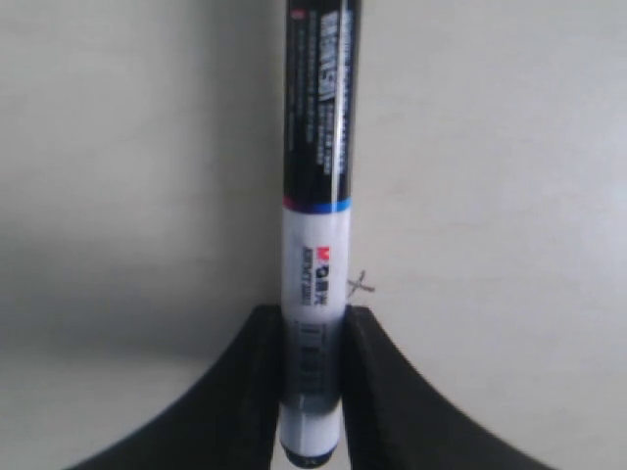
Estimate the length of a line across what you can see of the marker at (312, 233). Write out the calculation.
Actual size ≈ 1.4 cm
Endpoints: (282, 232), (348, 235)
Apparent size = √((348 - 282)² + (235 - 232)²) = 66 px
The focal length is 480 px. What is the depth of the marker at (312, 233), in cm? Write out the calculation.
Distance = focal length · actual size / apparent size = 480 · 1.4 / 66 = 10.2 cm
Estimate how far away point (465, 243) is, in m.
0.125
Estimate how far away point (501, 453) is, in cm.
6.3
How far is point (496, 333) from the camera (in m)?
0.134
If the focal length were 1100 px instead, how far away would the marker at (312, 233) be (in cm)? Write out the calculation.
Distance = focal length · actual size / apparent size = 1100 · 1.4 / 66 = 23.3 cm
